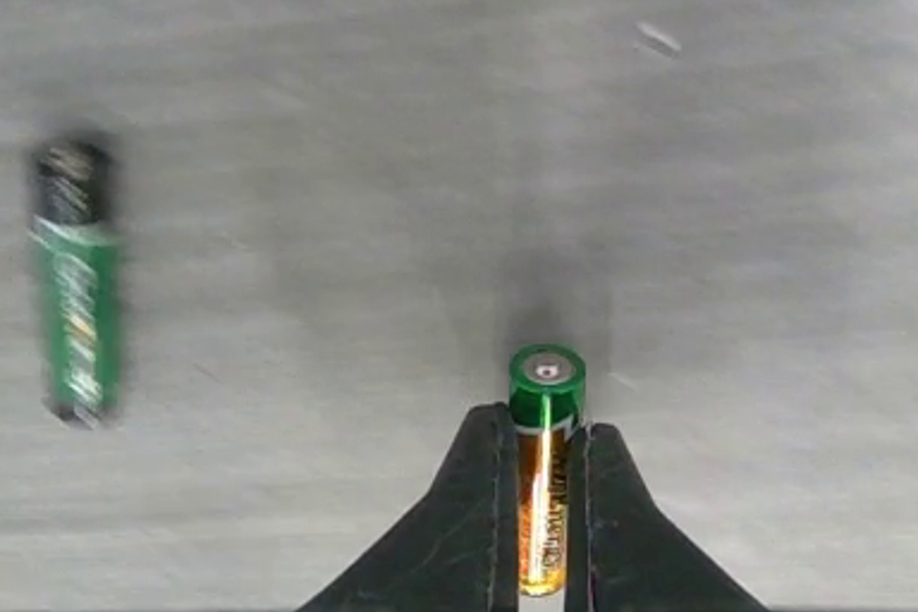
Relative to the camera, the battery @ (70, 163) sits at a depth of 13.8 cm.
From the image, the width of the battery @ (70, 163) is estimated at 1.1 cm.
